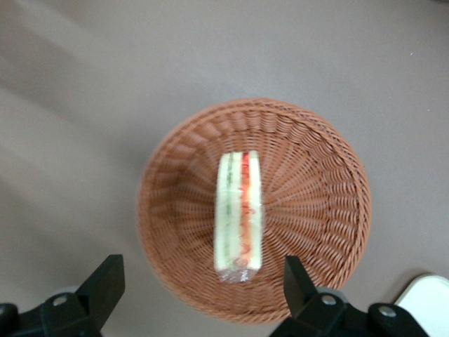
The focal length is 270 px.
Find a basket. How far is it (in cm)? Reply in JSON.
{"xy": [315, 197], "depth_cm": 37.3}
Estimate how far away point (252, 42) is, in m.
0.360
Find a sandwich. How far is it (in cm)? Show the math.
Location: (238, 215)
Endpoints: (236, 282), (240, 152)
Size in pixels = sqrt((240 - 236)^2 + (282 - 152)^2) = 130 px
Actual size ≈ 15.4 cm
Distance = focal length * actual size / size in pixels = 270 * 15.4 / 130 = 32.0 cm
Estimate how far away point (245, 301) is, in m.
0.376
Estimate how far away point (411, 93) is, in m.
0.363
